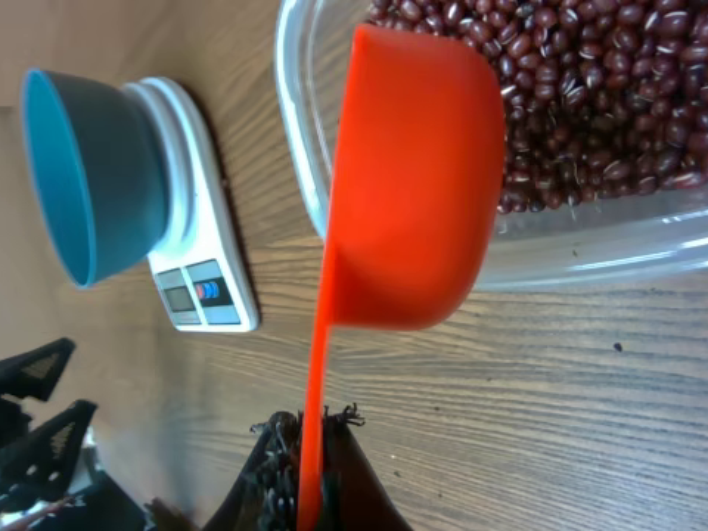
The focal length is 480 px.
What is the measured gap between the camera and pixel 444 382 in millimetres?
251

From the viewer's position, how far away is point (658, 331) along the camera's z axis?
17.5 cm

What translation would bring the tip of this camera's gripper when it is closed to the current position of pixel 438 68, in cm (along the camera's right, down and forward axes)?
(2.4, -7.5, 0.5)

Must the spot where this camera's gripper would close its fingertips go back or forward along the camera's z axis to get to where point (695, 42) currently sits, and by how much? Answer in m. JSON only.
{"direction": "forward", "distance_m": 0.034}

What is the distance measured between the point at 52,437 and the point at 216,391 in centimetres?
14.7

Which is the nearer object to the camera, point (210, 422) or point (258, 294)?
point (258, 294)

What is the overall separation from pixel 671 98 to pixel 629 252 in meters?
0.06

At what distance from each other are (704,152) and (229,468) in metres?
0.49

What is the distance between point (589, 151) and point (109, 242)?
0.29m

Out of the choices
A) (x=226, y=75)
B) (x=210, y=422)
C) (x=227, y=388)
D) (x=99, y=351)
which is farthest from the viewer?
(x=99, y=351)

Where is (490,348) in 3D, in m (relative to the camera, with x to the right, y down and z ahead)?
(0.063, 0.039, 0.227)

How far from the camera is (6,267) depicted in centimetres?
95.6

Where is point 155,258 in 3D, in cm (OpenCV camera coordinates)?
(-19.1, -0.6, 44.6)

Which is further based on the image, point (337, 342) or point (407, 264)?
point (337, 342)

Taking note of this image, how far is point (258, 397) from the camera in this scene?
1.332 ft

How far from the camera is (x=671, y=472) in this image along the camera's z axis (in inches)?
7.17

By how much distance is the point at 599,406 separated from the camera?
7.71 inches

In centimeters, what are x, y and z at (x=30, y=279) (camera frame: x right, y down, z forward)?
(-70.6, 3.1, 98.9)

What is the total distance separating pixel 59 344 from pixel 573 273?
19.15 inches

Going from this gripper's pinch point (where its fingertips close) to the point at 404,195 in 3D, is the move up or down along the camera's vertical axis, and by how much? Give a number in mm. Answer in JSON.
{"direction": "up", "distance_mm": 48}

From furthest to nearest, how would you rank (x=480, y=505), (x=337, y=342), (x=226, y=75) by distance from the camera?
1. (x=226, y=75)
2. (x=337, y=342)
3. (x=480, y=505)

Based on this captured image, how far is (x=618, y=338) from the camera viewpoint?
18.5cm

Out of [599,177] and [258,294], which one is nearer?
[599,177]

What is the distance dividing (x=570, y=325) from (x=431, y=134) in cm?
13.4

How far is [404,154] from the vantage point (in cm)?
9.4

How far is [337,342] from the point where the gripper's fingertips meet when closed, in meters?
0.21

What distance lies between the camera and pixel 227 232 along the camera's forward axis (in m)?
0.35
